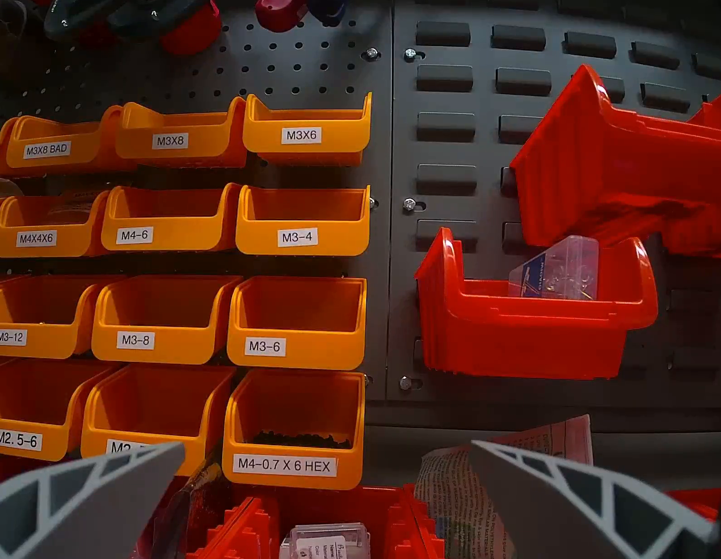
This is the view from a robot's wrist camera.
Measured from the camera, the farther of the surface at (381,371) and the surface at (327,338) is the surface at (381,371).
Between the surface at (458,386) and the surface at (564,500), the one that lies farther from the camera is the surface at (458,386).
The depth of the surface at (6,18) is 14.2 inches.
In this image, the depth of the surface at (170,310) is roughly 13.8 inches.
